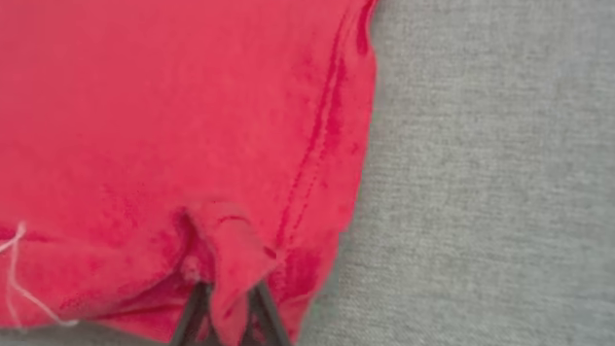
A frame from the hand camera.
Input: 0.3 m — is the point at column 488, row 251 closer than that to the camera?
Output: yes
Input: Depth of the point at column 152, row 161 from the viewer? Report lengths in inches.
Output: approximately 6.3 in
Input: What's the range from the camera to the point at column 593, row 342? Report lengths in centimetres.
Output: approximately 12.2 cm
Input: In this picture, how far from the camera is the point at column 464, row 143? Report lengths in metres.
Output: approximately 0.152 m
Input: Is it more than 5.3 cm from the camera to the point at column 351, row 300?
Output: yes
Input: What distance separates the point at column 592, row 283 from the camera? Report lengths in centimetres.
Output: approximately 12.8 cm
